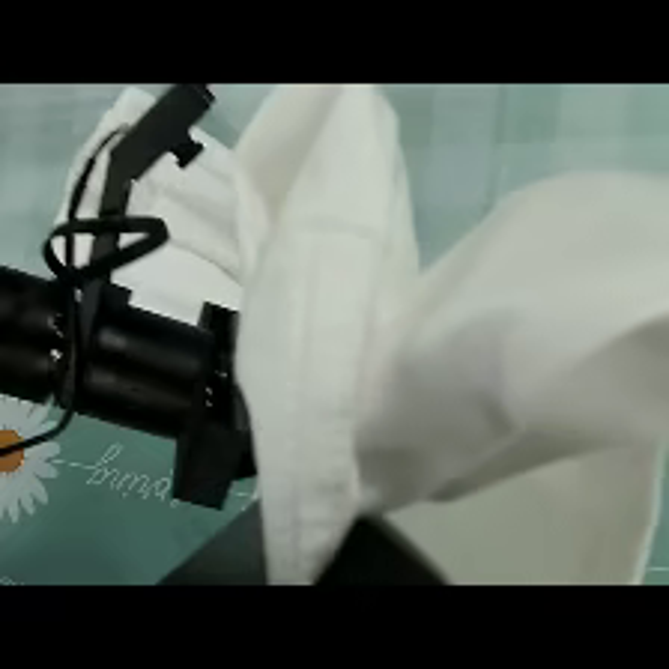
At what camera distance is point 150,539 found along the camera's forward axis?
21.05 inches

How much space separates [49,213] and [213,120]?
17.0 cm

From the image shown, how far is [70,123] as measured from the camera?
22.71 inches

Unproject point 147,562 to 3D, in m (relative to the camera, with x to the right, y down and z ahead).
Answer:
(-0.111, 0.150, 0.535)

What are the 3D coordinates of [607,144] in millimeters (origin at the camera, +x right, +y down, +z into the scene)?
(191, -137, 415)

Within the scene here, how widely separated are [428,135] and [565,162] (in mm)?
90

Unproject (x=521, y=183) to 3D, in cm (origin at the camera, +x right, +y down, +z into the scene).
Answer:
(14.7, -12.0, 43.6)

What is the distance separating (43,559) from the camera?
579 millimetres

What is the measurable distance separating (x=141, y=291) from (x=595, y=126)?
0.335 m

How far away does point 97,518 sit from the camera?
55.9cm

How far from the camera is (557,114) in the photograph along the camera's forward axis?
0.427 metres

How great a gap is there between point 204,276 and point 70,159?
0.176m

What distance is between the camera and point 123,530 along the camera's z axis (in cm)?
54.6

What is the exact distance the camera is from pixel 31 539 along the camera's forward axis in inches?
23.06

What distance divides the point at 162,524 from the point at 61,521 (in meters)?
0.103

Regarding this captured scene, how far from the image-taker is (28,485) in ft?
1.942

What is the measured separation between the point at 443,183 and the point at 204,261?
0.602ft

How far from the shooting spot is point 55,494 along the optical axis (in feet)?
1.900
